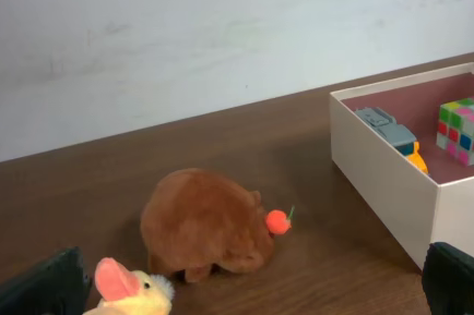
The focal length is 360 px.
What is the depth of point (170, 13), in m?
0.54
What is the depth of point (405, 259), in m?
0.30
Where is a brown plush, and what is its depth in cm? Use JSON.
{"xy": [203, 217], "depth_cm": 28.3}
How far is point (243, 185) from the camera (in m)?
0.43
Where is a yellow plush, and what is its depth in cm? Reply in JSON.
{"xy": [132, 311], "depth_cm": 24.0}
